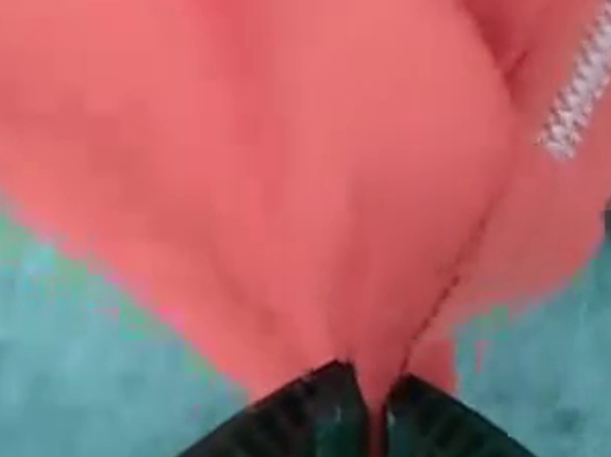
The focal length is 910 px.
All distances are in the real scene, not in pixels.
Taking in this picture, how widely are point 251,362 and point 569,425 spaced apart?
0.076 metres

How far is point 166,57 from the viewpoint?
0.560 ft

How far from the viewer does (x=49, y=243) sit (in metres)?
0.202

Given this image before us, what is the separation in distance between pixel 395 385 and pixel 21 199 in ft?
0.289

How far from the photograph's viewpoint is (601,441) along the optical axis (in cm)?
20.4

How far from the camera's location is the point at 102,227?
0.604 ft

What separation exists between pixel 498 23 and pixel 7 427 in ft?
0.477

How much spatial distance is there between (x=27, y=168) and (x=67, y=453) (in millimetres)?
75

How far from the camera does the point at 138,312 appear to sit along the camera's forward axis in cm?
20.6

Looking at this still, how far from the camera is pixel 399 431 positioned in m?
0.121

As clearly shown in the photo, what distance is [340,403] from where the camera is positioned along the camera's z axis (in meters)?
0.125

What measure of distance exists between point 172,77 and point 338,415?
7.7 cm

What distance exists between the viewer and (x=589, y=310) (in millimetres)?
193

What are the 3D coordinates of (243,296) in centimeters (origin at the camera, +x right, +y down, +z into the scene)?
(-1.2, 1.3, 18.0)

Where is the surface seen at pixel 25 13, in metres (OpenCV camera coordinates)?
(-0.050, -0.039, 0.173)

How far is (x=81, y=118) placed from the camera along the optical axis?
0.178 meters

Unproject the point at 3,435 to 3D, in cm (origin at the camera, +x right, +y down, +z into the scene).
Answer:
(-6.9, 4.8, 22.2)

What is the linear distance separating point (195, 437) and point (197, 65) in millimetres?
91
